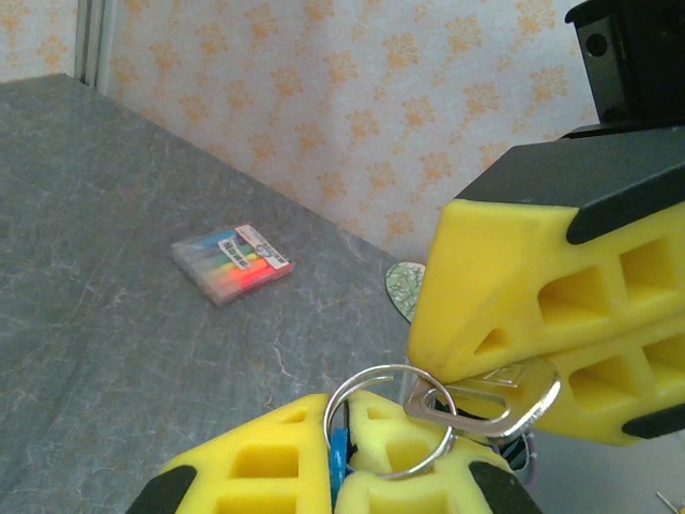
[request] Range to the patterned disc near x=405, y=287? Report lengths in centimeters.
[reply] Roughly 68.3 cm.
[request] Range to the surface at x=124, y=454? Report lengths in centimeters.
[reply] Roughly 33.4 cm.
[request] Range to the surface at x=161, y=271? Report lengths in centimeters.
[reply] Roughly 48.9 cm.
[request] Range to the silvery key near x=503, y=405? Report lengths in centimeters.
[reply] Roughly 7.4 cm.
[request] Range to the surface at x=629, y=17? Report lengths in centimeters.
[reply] Roughly 9.4 cm.
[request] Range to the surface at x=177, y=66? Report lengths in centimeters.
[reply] Roughly 72.5 cm.
